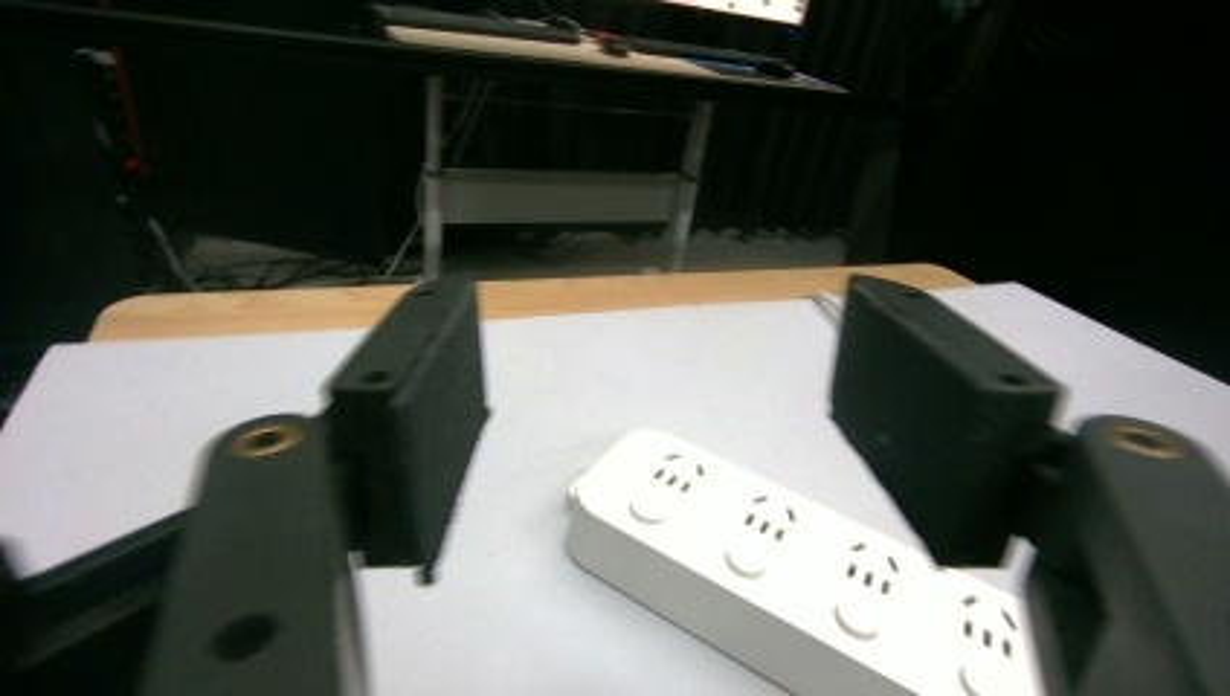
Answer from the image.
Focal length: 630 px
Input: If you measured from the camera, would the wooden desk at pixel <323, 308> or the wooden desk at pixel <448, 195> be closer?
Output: Pretty sure it's the wooden desk at pixel <323, 308>.
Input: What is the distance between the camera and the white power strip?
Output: 22.9 cm or so.
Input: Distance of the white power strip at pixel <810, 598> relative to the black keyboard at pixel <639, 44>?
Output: They're about 156.4 cm apart.
